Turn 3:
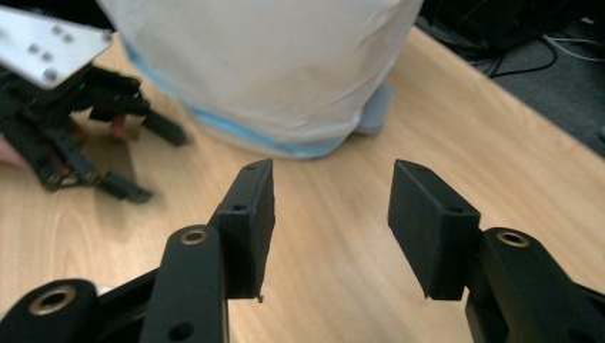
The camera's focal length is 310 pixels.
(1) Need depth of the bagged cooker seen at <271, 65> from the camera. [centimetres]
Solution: 17.8
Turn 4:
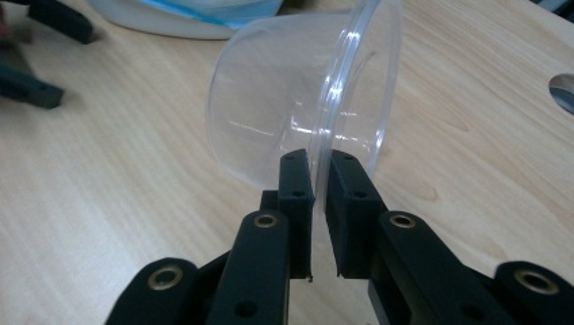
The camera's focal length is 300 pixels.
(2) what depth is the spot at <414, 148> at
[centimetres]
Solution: 21.0
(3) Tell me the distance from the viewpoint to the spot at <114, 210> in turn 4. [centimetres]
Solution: 18.2
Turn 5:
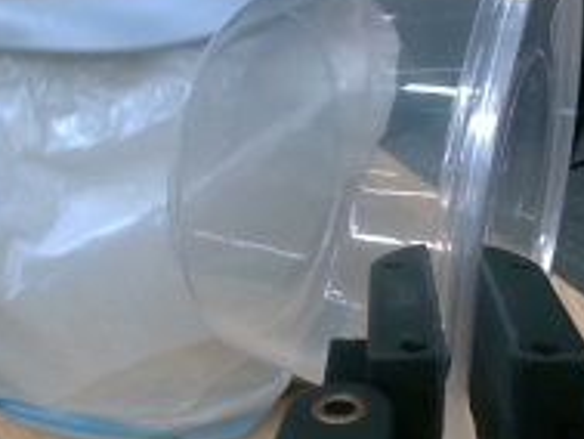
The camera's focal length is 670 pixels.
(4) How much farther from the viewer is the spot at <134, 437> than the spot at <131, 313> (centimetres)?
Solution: 10.6
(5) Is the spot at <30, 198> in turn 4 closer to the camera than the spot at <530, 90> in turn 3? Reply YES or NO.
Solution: YES
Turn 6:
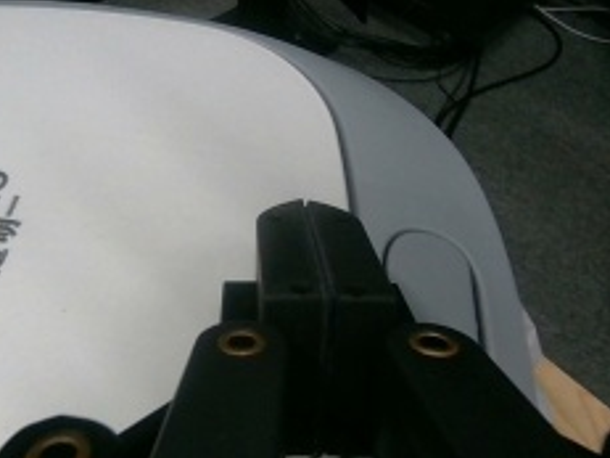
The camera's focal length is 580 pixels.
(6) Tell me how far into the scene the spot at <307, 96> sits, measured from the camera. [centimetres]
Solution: 15.6
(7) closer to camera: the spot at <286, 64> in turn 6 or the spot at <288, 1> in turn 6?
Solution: spot at <286, 64> in turn 6
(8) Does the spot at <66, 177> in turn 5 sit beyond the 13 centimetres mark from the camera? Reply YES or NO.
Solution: YES
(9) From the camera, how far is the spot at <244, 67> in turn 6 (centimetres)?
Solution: 16.0
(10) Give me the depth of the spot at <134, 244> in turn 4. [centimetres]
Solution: 17.3
